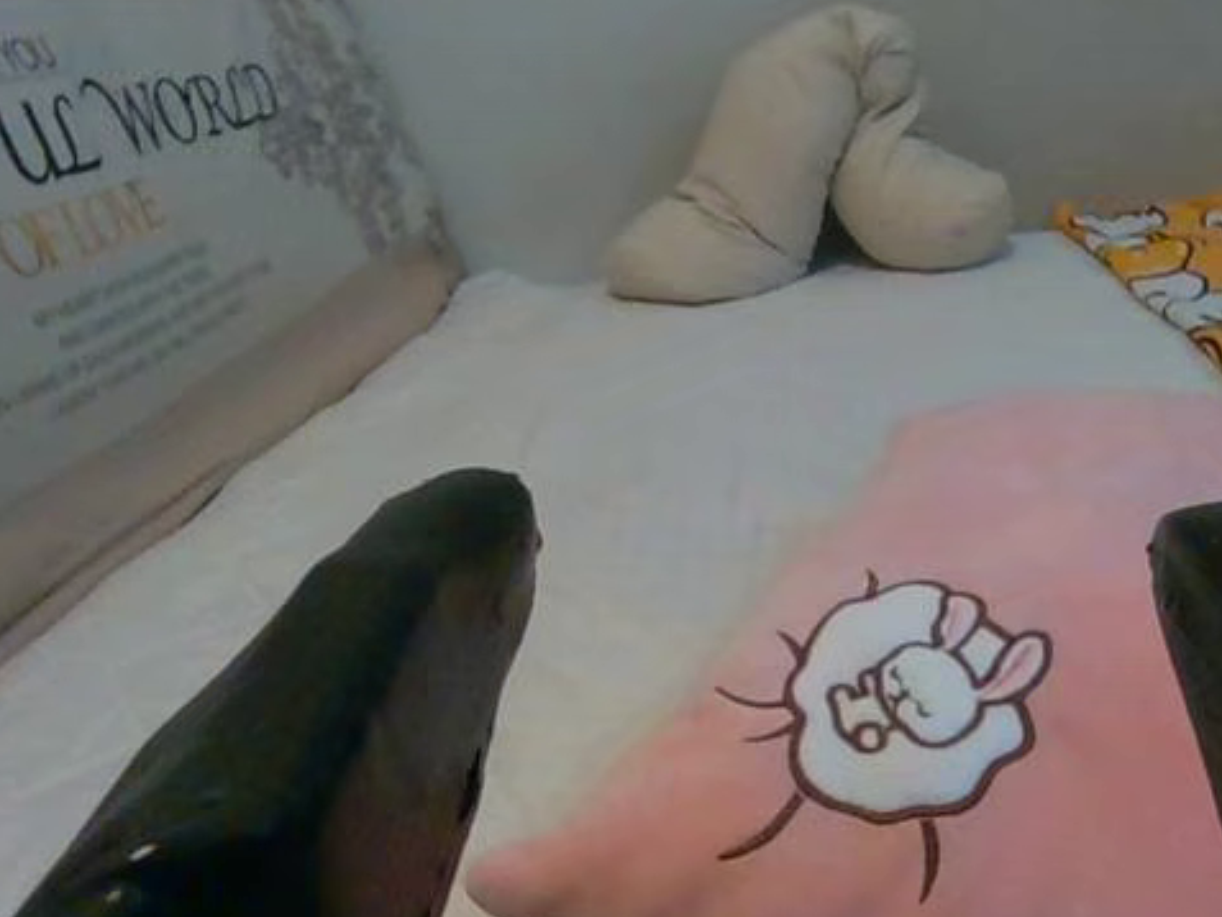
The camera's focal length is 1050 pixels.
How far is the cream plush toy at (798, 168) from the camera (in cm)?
115.0
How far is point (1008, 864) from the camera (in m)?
0.240
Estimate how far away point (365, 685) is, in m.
0.065
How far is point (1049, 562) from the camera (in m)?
0.320
